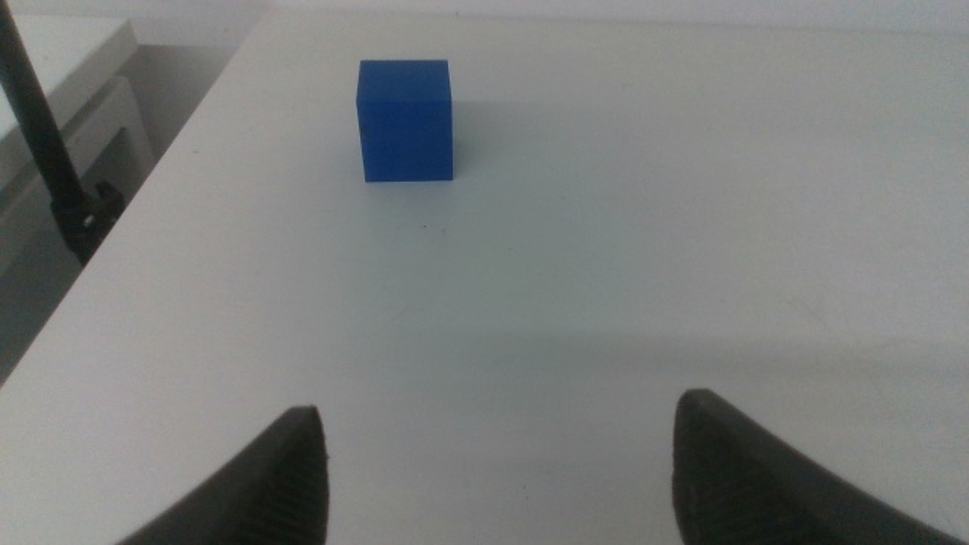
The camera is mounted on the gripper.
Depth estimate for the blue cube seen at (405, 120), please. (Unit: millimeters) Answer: 369 mm
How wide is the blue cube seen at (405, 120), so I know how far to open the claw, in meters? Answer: 0.050 m
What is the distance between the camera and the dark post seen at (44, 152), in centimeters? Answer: 43.3 cm
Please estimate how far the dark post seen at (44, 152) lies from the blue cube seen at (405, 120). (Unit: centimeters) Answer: 24.3 cm
